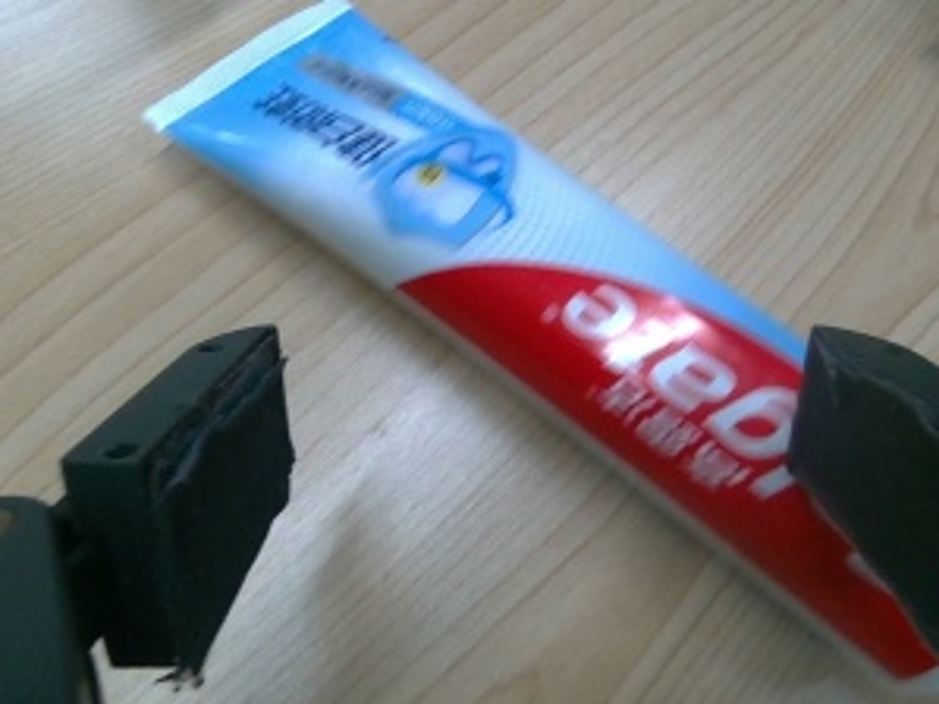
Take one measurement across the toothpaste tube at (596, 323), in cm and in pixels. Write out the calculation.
Physical size ~ 3.8 cm
Edges: (539, 400), (658, 242)
Size in pixels = sqrt((658 - 539)**2 + (400 - 242)**2) = 198 px
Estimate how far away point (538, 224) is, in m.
0.128
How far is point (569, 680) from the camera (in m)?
0.123
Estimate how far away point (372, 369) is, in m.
0.146
